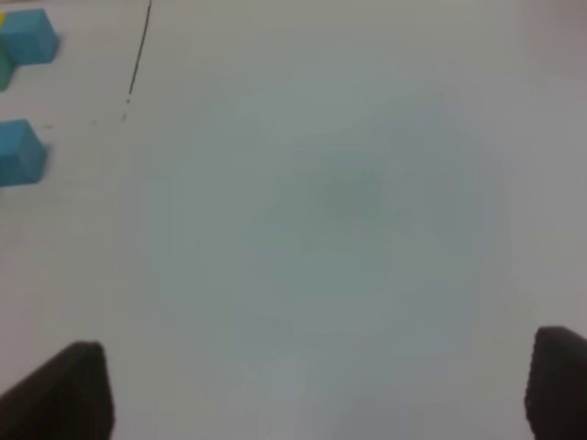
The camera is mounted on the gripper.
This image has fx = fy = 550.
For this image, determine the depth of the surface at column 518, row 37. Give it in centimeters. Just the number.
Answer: 55.8
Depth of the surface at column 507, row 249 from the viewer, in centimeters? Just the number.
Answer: 40.9
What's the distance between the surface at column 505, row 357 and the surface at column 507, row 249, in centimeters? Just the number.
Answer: 8.6
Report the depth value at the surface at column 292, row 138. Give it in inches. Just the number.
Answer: 19.6
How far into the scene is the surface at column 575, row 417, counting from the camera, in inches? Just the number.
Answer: 4.0
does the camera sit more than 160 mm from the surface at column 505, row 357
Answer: Yes
